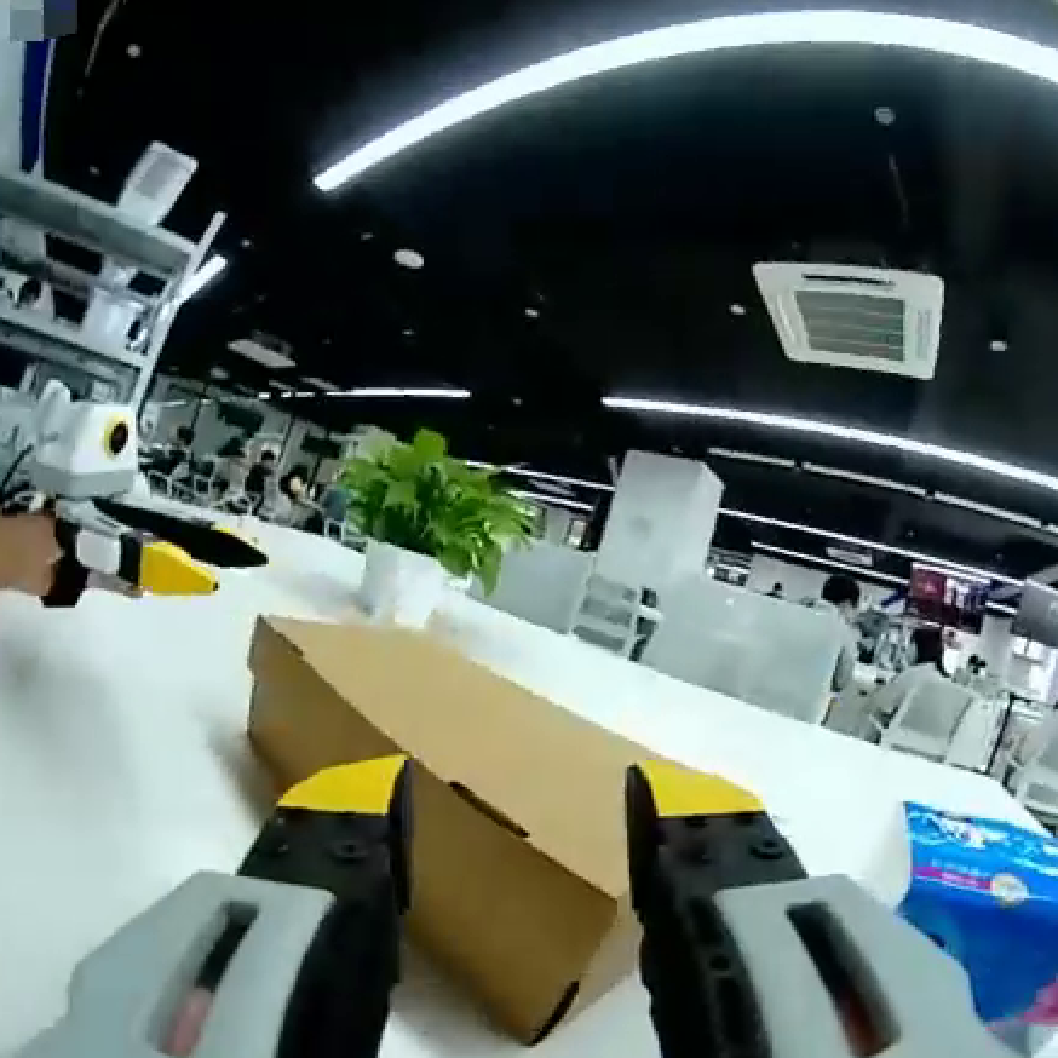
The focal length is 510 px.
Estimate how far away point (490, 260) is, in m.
2.999
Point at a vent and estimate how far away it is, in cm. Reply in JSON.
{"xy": [841, 315], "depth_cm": 196.2}
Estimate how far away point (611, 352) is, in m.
3.723
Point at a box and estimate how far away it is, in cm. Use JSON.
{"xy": [524, 916], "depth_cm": 14.0}
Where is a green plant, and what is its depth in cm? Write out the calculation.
Location: (422, 502)
Edge pixels: (363, 457), (501, 551)
Size in the image = sqrt((501 - 363)^2 + (551 - 457)^2) = 167 px
Real size: about 29.9 cm
Distance from the camera = focal length * real size / size in the image = 510 * 29.9 / 167 = 91.3 cm
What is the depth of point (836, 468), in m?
4.333
